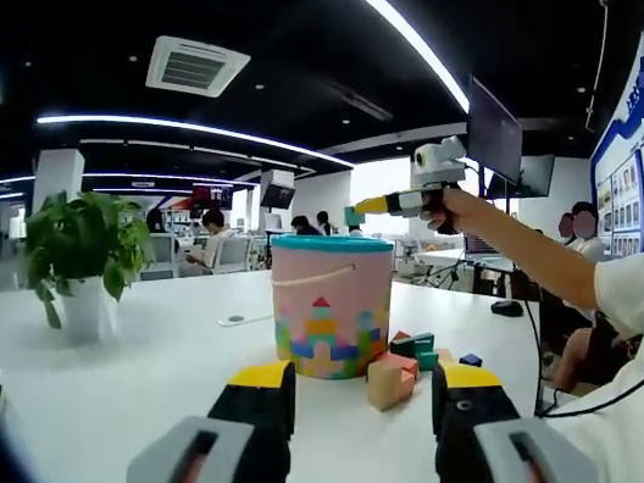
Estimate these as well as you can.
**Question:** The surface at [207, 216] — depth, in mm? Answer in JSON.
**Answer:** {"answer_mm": 2514}

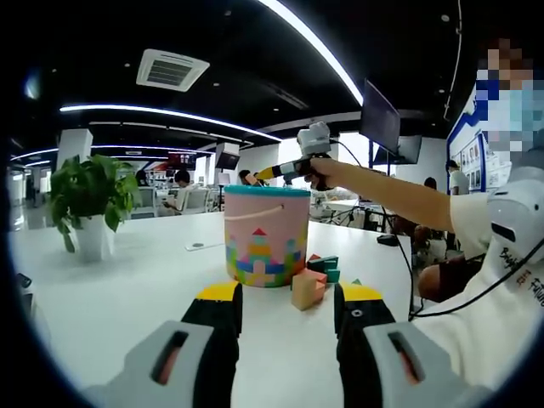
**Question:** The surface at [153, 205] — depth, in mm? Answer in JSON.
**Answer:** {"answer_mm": 2139}

